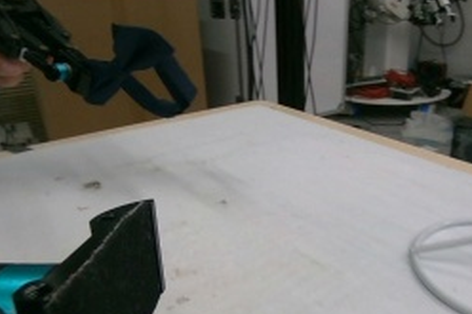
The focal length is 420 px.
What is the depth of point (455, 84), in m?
3.128
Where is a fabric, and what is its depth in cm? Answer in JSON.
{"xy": [143, 50], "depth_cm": 34.5}
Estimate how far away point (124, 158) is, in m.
0.525
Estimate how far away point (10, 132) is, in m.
2.119
